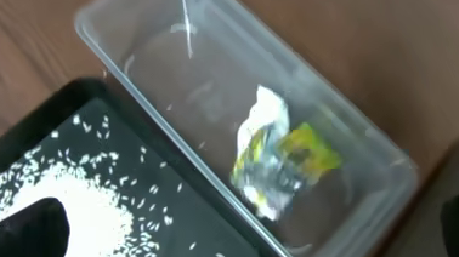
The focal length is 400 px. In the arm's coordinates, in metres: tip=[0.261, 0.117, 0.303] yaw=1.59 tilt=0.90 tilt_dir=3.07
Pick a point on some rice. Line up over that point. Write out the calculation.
Rice: pixel (90, 215)
Going straight down, the gripper lands at: (218, 249)
Offset right in the picture ≈ -0.125 m
Offset up in the picture ≈ 0.028 m
Picture right, in the arm's axes = (cos(yaw), sin(yaw)) = (cos(1.59), sin(1.59)) = (-0.019, 1.000)
Picture up, in the arm's axes = (-sin(yaw), cos(yaw)) = (-1.000, -0.019)
Move = offset right × picture right + offset up × picture up = -0.125 × (-0.019, 1.000) + 0.028 × (-1.000, -0.019) = (-0.026, -0.126) m
Target = tip + move = (0.261, 0.117) + (-0.026, -0.126) = (0.235, -0.009) m
Distance to move = √((-0.026)² + (-0.126)²) = 0.129 m
Lined up before moving (within 0.02 m)? 0.129 ≥ 0.02, so no
